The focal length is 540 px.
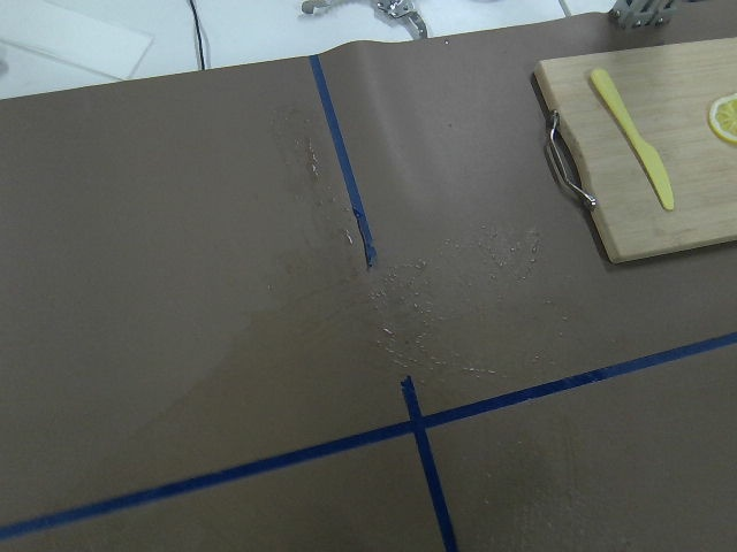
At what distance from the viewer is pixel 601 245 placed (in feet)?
1.746

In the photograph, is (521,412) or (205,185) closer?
(521,412)

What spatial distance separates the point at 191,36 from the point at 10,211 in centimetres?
33.5

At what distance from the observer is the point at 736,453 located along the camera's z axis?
475mm

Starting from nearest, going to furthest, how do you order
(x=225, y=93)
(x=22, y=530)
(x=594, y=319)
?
(x=22, y=530)
(x=594, y=319)
(x=225, y=93)

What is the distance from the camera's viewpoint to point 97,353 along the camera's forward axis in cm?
44.7

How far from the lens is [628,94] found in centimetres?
57.8

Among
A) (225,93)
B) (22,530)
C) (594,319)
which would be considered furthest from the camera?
(225,93)

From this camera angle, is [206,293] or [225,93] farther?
[225,93]

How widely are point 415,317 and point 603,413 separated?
0.187m

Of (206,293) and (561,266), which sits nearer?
(206,293)

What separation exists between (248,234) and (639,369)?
38.2 cm

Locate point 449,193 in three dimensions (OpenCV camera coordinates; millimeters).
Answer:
(80, -85, 534)

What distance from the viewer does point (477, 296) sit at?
19.70 inches

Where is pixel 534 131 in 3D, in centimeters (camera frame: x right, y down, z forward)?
(17.6, -15.7, 57.0)

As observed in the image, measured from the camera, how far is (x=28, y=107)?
51.6cm

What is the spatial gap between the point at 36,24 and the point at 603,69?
0.684 metres

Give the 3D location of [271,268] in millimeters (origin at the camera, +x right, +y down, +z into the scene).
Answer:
(-89, -10, 488)

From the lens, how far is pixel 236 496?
0.421 meters

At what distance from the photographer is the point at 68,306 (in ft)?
1.501

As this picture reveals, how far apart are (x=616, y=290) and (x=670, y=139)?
183 millimetres

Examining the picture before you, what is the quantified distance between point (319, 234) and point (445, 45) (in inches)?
10.66

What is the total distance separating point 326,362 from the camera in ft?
1.523
